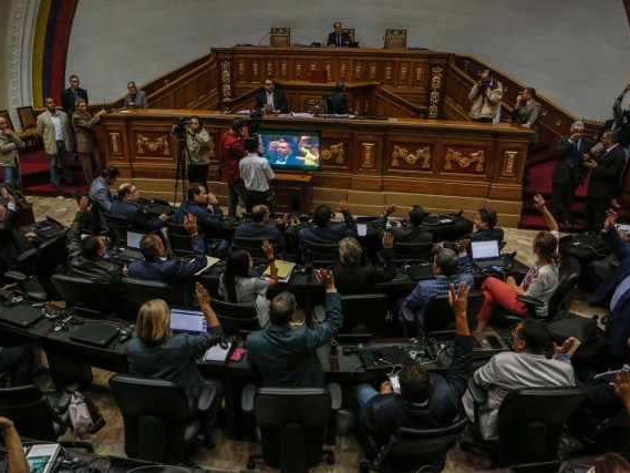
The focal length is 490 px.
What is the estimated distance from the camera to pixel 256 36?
37.5 ft

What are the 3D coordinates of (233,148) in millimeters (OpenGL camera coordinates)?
(-1074, 1146, -6396)

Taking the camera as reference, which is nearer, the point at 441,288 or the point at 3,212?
the point at 441,288

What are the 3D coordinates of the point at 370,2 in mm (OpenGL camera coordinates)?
(1238, 5240, -11022)

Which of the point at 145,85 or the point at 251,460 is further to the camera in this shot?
the point at 145,85

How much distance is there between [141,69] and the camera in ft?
36.0

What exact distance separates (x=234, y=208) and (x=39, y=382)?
353cm

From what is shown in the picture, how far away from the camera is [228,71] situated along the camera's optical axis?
409 inches

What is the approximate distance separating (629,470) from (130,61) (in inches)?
451

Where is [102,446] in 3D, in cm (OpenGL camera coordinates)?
(-141, -140, -323)

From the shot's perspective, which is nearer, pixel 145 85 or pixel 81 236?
pixel 81 236

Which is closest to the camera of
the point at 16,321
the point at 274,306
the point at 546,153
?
the point at 274,306

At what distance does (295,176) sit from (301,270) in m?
2.88

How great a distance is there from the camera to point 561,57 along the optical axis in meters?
9.52

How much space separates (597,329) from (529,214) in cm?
383

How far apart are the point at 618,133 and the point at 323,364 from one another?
19.9 feet

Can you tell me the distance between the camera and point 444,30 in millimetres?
10798

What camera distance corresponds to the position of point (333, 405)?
2726mm

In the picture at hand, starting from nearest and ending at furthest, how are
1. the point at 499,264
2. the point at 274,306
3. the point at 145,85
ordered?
the point at 274,306 < the point at 499,264 < the point at 145,85

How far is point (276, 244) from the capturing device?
15.4 feet

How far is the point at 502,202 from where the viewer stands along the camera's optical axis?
22.5 ft

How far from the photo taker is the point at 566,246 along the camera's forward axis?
16.7 ft

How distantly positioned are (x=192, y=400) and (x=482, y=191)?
537 centimetres
